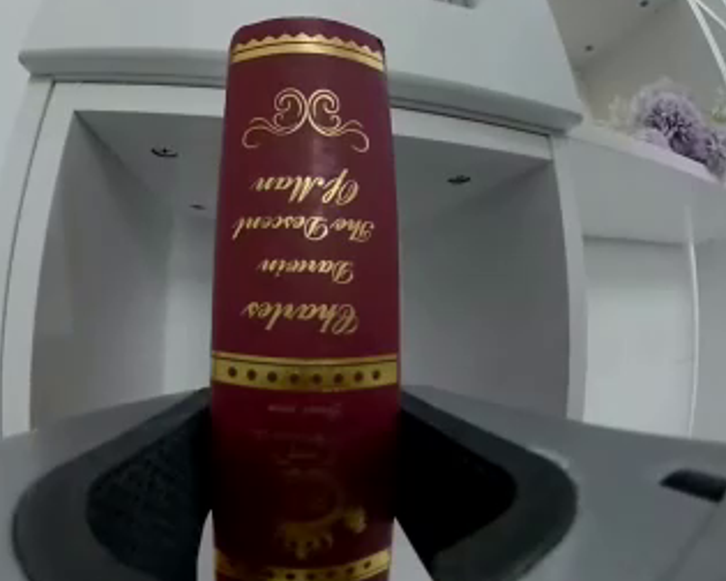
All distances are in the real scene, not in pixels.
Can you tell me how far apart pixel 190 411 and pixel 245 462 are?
0.017 meters

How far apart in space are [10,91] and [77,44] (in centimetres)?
38.7

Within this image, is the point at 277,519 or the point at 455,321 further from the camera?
the point at 455,321

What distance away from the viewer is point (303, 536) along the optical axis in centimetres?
7.5

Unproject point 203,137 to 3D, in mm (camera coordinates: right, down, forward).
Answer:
(-78, -76, 149)

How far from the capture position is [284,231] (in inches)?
2.86

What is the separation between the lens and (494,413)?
0.249ft

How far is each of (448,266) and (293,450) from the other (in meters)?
0.248

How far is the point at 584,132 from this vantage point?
0.634 ft

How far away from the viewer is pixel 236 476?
0.246 ft

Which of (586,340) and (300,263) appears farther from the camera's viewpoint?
(586,340)

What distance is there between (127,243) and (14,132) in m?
0.113

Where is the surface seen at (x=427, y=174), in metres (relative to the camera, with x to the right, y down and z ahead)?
(0.041, -0.070, 0.208)

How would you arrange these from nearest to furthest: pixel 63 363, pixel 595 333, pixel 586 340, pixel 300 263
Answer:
pixel 300 263, pixel 63 363, pixel 586 340, pixel 595 333

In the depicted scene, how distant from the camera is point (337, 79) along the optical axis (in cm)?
7.7

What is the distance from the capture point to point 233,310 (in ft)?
0.246

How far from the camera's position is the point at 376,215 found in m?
0.080

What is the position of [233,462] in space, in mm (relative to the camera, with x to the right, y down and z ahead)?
(-28, 41, 75)

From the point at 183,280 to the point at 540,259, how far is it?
1.059ft

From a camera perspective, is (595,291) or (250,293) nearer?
(250,293)

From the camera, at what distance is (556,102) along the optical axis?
0.167m

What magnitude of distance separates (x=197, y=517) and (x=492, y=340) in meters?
0.214

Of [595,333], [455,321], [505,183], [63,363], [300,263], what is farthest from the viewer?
[595,333]
